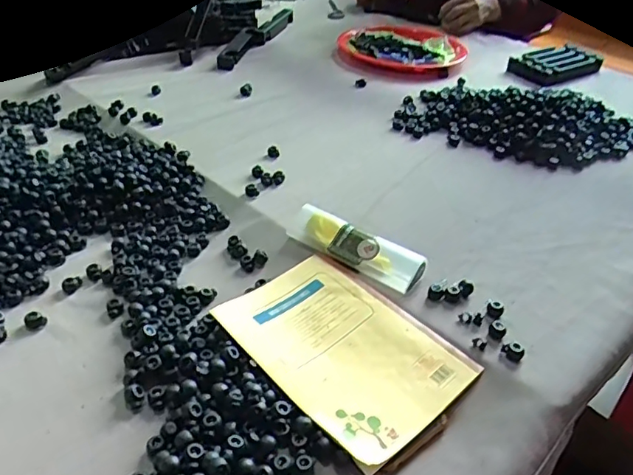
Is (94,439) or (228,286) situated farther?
(228,286)

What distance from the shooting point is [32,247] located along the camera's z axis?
23.21 inches

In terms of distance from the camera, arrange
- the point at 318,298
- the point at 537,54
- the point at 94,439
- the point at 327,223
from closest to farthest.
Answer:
the point at 94,439 < the point at 318,298 < the point at 327,223 < the point at 537,54

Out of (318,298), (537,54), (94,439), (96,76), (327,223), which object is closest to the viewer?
(94,439)

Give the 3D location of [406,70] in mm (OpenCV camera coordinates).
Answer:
(179, -330, 1086)

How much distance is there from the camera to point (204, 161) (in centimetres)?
74.6

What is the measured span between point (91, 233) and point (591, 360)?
541 mm

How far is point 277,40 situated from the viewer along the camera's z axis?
119.7 centimetres

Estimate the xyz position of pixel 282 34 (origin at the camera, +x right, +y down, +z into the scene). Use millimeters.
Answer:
(-75, -455, 1231)

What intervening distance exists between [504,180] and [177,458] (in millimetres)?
567

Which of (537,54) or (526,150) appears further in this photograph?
(537,54)

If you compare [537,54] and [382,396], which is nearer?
[382,396]

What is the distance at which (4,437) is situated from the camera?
0.42 meters

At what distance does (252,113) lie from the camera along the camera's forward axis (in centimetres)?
89.7

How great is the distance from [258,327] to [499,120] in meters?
0.54

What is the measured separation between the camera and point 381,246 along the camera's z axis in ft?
1.90

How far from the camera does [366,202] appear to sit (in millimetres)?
687

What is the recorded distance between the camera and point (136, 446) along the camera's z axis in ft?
1.38

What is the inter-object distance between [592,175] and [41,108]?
2.814ft

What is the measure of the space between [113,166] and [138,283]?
0.21m

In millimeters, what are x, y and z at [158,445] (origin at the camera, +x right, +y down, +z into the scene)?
(-119, 157, 414)

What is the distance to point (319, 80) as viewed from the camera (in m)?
1.06

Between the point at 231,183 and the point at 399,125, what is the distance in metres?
0.32
